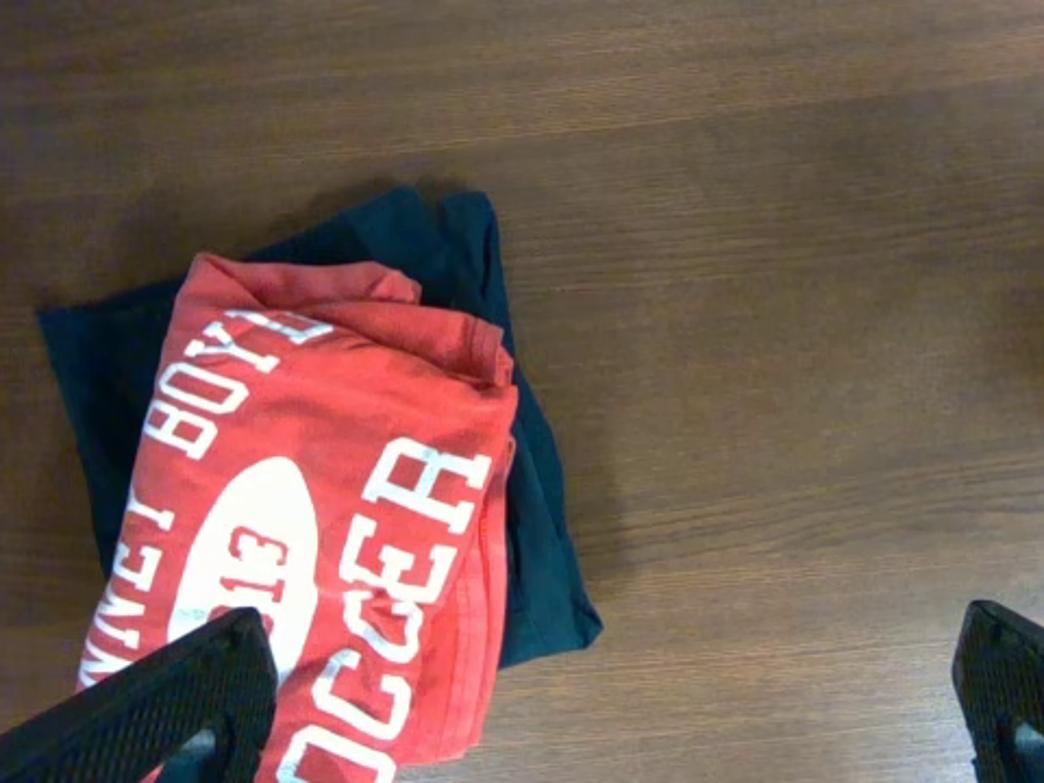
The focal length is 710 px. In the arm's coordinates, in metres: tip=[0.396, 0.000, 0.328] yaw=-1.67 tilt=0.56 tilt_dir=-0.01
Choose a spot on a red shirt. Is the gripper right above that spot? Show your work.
Red shirt: pixel (314, 501)
Going straight down, the gripper lands at: (650, 502)
Error right in the picture ≈ -0.153 m
Error up in the picture ≈ 0.005 m
Picture right, in the arm's axes = (cos(yaw), sin(yaw)) = (cos(-1.67), sin(-1.67)) = (-0.099, -0.995)
Picture up, in the arm's axes = (-sin(yaw), cos(yaw)) = (0.995, -0.099)
Move = error right · picture right + error up · picture up = -0.153 · (-0.099, -0.995) + 0.005 · (0.995, -0.099) = (0.020, 0.152) m
Goal = tip + move = (0.396, 0.000) + (0.020, 0.152) = (0.416, 0.152) m
Length of the move = √(0.020² + 0.152²) = 0.153 m
Lined up (within 0.02 m)? 0.153 ≥ 0.02, so no
